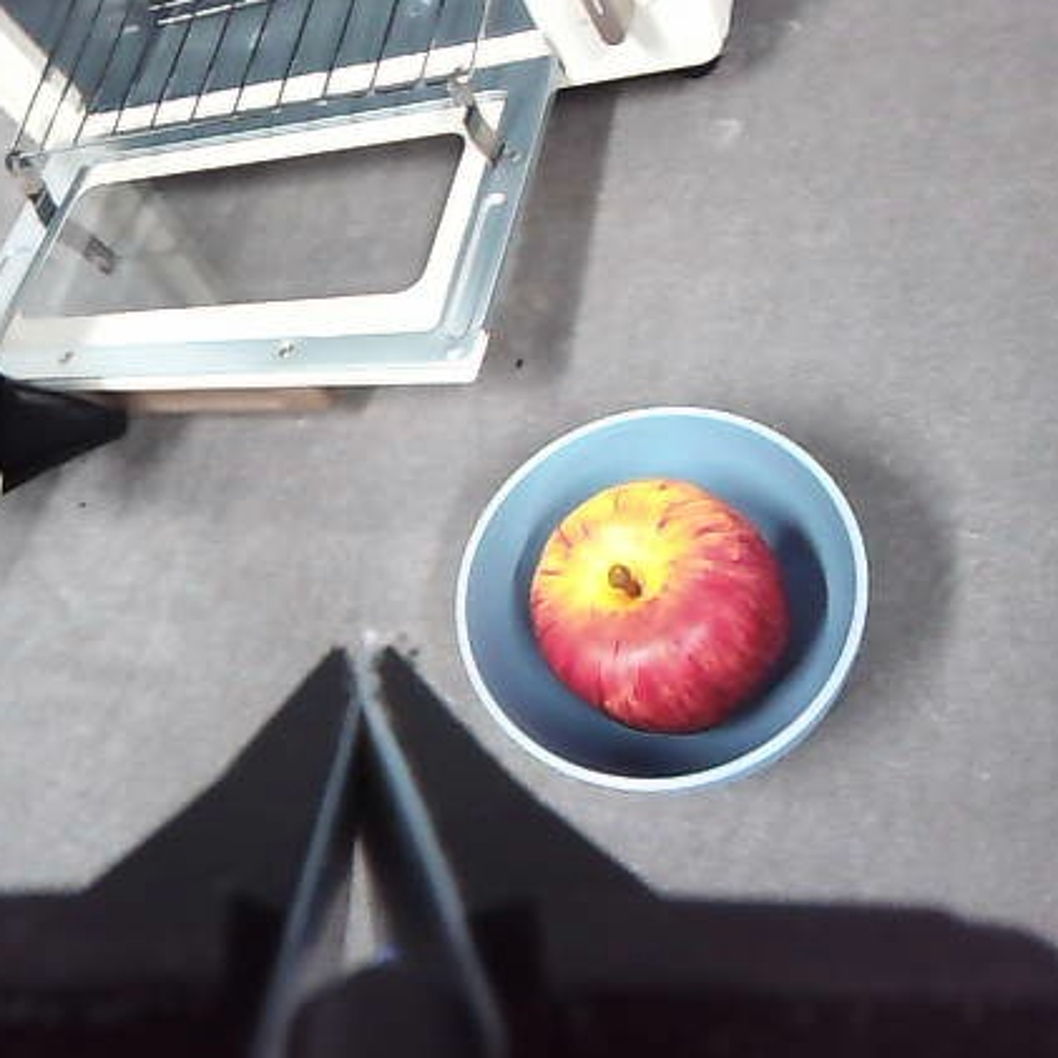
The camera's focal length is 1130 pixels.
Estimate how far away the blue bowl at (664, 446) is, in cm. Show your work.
Real size ≈ 11.9 cm
Opposite edges: (615, 784), (708, 411)
Apparent size = sqrt((708 - 615)^2 + (784 - 411)^2) = 384 px
Depth = focal length * real size / apparent size = 1130 * 11.9 / 384 = 35.0 cm
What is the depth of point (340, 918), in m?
0.108
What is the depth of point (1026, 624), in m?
0.340
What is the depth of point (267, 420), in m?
0.513
